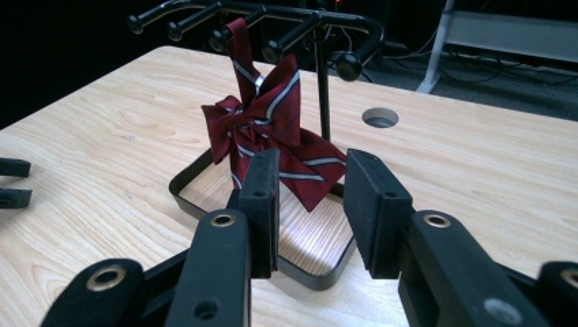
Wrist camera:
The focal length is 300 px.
delta depth the spot at pixel column 536, row 147 vs the black rack seen at column 321, row 21? No need to be exact. Don't use digits.
Answer: One hundred fifty-eight millimetres.
Need depth of the spot at pixel column 468, row 23 from the camera. No need to be exact. Don't use digits.
Answer: One thousand three hundred thirty-three millimetres.
Range to the spot at pixel column 413, row 188? No need to be exact. Don't use digits.
Answer: Three hundred nineteen millimetres.
Is the spot at pixel column 261, row 198 further away from the camera than the spot at pixel column 466, row 27?
Answer: No.
Is the spot at pixel column 102, row 147 more in the foreground than the spot at pixel column 333, row 199?
Answer: No.
What's the as-the-crow-flies distance from the black rack seen at column 321, row 21 to the spot at pixel column 333, row 199? No need to be exact. Don't use digits.
Answer: One hundred seventy-six millimetres.
